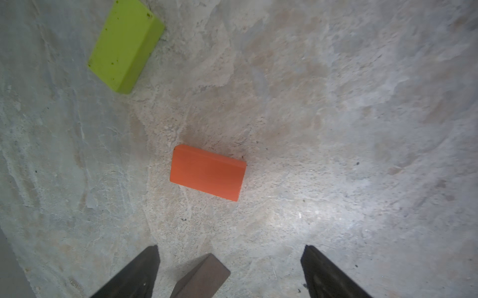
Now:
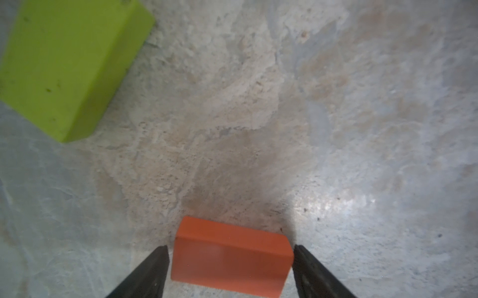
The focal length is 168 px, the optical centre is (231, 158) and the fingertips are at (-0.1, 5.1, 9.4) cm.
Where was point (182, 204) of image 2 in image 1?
[179, 138]
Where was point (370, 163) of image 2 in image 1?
[296, 106]
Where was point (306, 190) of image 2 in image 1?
[256, 127]
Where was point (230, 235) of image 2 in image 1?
[206, 153]
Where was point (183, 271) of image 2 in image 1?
[177, 175]
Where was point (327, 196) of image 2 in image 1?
[270, 131]
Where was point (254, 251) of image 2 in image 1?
[218, 161]
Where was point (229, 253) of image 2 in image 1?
[206, 163]
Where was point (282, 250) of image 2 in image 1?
[238, 163]
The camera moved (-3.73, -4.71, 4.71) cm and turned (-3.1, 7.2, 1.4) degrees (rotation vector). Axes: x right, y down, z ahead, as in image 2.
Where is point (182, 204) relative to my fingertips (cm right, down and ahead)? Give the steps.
Same point in image 1: (179, 138)
Lens distortion: small
Without the rotation = (179, 138) rotated by (3.1, -7.2, -1.4) degrees = (154, 129)
Parallax in y = 129 - 204 = -75 px
Pixels from centre = 129 - 158 = -29 px
Depth = (focal length · move down - pixels from centre · move ahead) / parallax = (168 · (-4.71) - (-29) · 4.71) / (-75) = (-791.28 - (-136.59)) / (-75) = -654.69 / (-75) = 8.7 cm
Right of the camera ≈ -2.5 cm
Down from the camera ≈ 2.2 cm
Offset = (right, down, depth) - fingertips = (-2.5, 2.2, 8.7) - (-0.1, 5.1, 9.4) = (-2.4, -2.9, -0.7) cm
Is that point where the fingertips would close? no
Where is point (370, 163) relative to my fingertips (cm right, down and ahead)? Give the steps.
Same point in image 1: (296, 106)
Lens distortion: small
Without the rotation = (296, 106) rotated by (3.1, -7.2, -1.4) degrees = (272, 97)
Parallax in x = 272 - 370 = -98 px
Pixels from centre = 272 - 231 = 41 px
Depth = (focal length · move right - pixels from centre · move ahead) / parallax = (168 · (-3.73) - 41 · 4.71) / (-98) = (-626.64 - 193.11) / (-98) = -819.75 / (-98) = 8.4 cm
Right of the camera = (x - centre x) · depth / focal length = (370 - 231) · 8.4 / 168 = 7.0 cm
Down from the camera = (y - centre y) · depth / focal length = (163 - 158) · 8.4 / 168 = 0.2 cm
Offset = (right, down, depth) - fingertips = (7.0, 0.2, 8.4) - (-0.1, 5.1, 9.4) = (7.1, -4.9, -1.0) cm
Is that point where the fingertips would close? no
